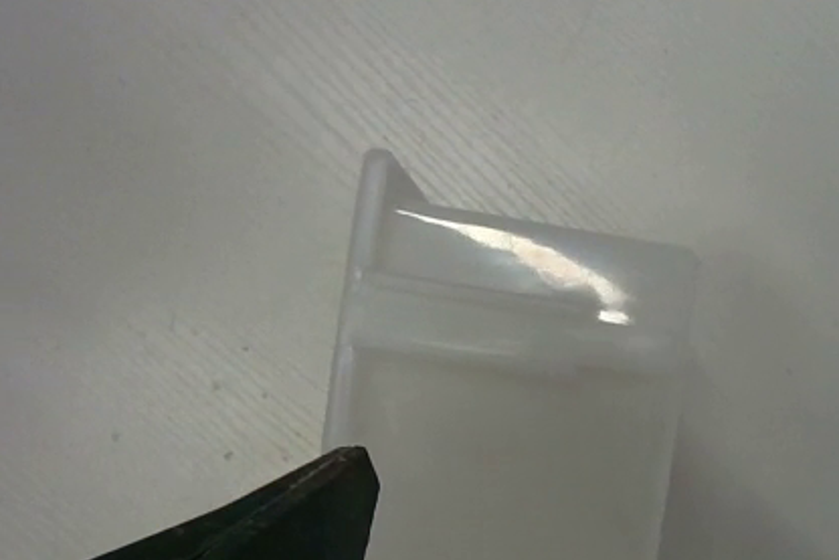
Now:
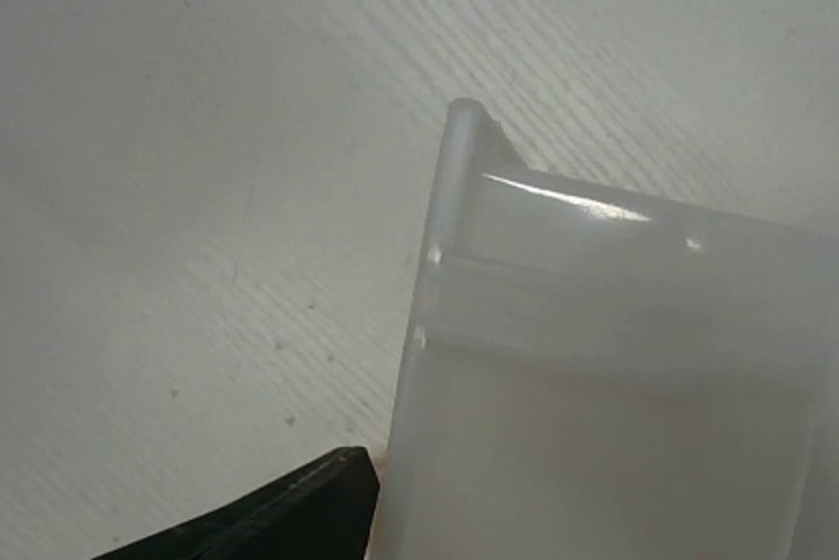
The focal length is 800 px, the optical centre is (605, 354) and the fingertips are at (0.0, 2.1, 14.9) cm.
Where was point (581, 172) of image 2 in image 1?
[481, 212]
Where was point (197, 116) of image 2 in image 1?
[133, 180]
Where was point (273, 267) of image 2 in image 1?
[209, 315]
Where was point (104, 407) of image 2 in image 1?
[45, 453]
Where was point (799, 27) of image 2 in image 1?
[667, 89]
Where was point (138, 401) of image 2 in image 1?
[80, 445]
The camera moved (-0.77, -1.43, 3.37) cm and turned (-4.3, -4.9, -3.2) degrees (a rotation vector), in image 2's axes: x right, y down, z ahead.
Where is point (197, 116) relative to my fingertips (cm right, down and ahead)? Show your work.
Match in image 1: (133, 180)
Lens distortion: small
Corrected for the turn = (133, 180) rotated by (4.3, 4.9, 3.2) degrees = (224, 102)
Parallax in x = 224 - 197 = 27 px
Pixels from centre = 224 - 605 = -381 px
Depth = (focal length * move right - pixels from centre * move ahead) / parallax = (800 * (-0.77) - (-381) * 3.37) / 27 = (-616 - (-1283.97)) / 27 = 667.97 / 27 = 24.7 cm
Right of the camera ≈ -12.8 cm
Down from the camera ≈ -7.4 cm
Offset = (right, down, depth) - fingertips = (-12.8, -7.4, 24.7) - (0.0, 2.1, 14.9) = (-12.8, -9.5, 9.8) cm
Is that point where the fingertips would close? no
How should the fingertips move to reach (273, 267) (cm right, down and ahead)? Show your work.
Match in image 1: (209, 315)
Lens distortion: small
Corrected for the turn = (209, 315) rotated by (4.3, 4.9, 3.2) degrees = (293, 237)
Parallax in y = 237 - 267 = -30 px
Pixels from centre = 237 - 354 = -117 px
Depth = (focal length * move down - pixels from centre * move ahead) / parallax = (800 * (-1.43) - (-117) * 3.37) / (-30) = (-1144 - (-394.29)) / (-30) = -749.71 / (-30) = 25.0 cm
Right of the camera = (x - centre x) * depth / focal length = (273 - 605) * 25.0 / 800 = -10.4 cm
Down from the camera = (y - centre y) * depth / focal length = (267 - 354) * 25.0 / 800 = -2.7 cm
Offset = (right, down, depth) - fingertips = (-10.4, -2.7, 25.0) - (0.0, 2.1, 14.9) = (-10.4, -4.8, 10.1) cm
Is that point where the fingertips would close? no
